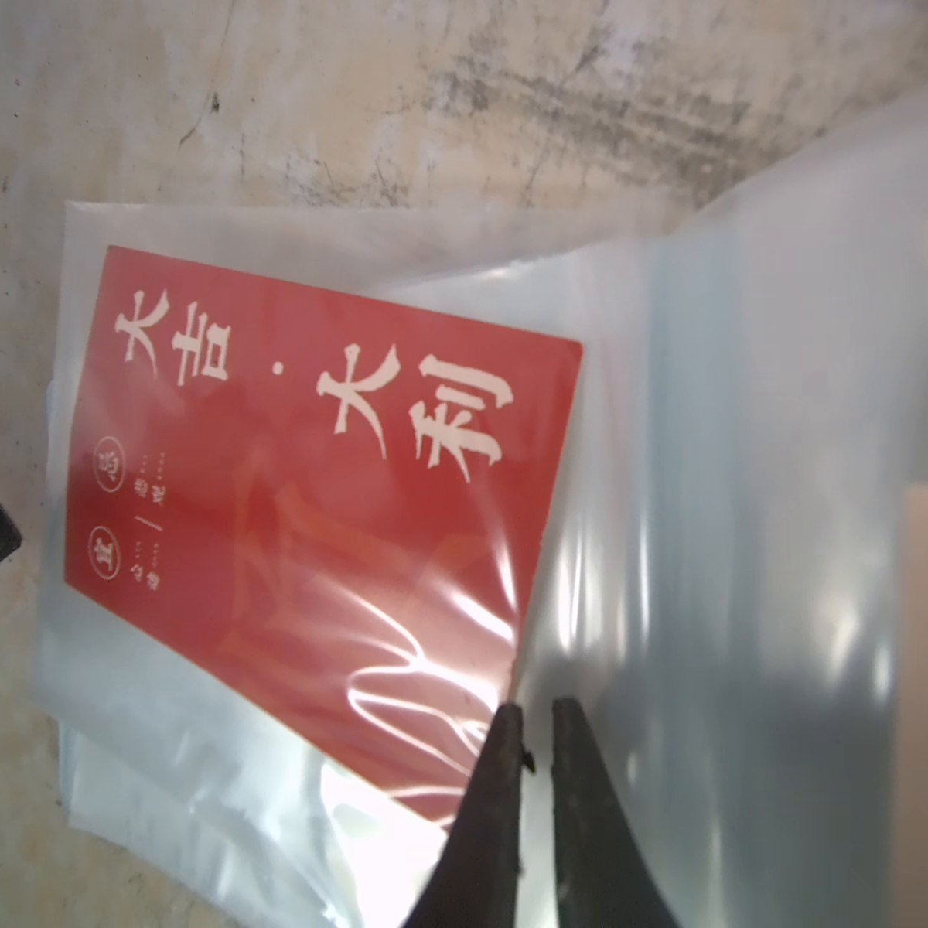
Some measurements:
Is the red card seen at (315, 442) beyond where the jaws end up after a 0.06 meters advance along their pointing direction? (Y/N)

N

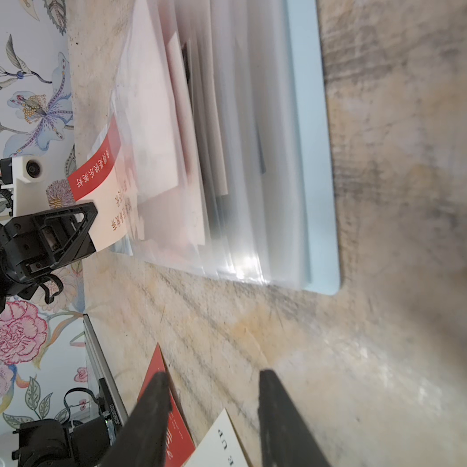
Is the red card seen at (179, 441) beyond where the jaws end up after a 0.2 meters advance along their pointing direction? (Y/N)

N

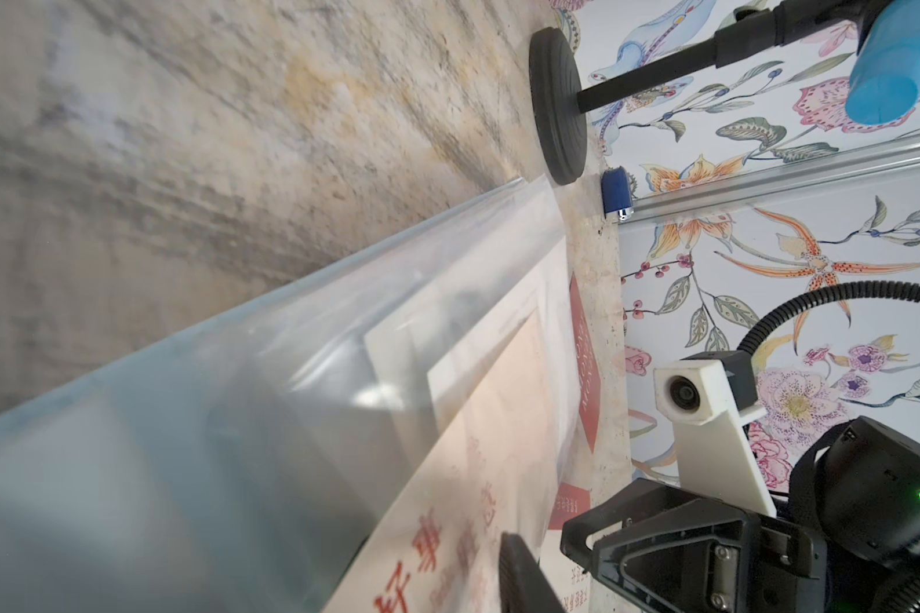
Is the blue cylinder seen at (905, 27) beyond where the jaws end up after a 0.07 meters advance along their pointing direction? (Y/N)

Y

